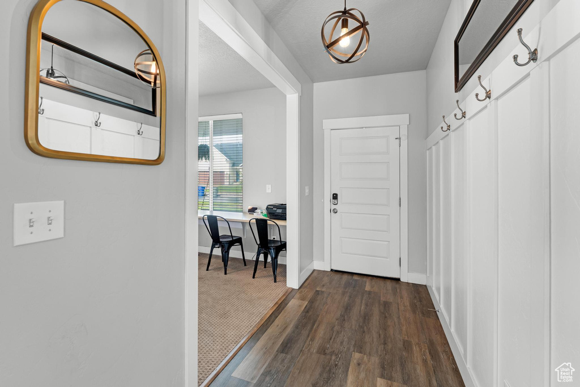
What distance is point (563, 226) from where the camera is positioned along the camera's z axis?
75 cm

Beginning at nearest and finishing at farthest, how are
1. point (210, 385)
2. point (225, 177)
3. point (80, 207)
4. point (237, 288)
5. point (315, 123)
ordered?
point (80, 207) < point (210, 385) < point (237, 288) < point (315, 123) < point (225, 177)

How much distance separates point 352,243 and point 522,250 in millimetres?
2582

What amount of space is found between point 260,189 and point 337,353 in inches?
106

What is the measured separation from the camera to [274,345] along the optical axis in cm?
199

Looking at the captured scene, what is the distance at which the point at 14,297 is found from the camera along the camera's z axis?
29.7 inches

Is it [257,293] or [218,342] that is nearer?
[218,342]

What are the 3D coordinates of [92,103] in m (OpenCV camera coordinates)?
(-0.70, -0.32, 0.95)

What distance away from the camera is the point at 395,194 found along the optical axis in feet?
10.9

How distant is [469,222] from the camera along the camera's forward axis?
1.54 metres

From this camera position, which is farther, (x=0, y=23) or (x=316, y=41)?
(x=316, y=41)

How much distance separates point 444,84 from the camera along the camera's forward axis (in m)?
2.21

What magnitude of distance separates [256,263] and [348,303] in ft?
4.14

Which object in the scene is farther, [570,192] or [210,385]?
[210,385]

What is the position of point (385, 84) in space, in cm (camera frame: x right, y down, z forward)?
(119, -136, 336)

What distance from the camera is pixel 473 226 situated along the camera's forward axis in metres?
1.49

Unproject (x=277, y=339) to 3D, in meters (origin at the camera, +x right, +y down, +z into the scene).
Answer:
(-0.09, 1.12, 2.06)

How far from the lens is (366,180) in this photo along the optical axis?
11.3 feet

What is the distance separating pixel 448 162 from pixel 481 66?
0.77 meters

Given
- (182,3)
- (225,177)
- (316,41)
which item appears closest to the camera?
(182,3)

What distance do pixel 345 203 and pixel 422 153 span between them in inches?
43.2

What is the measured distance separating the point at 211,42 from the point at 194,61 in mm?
1556

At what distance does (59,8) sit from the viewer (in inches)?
33.7
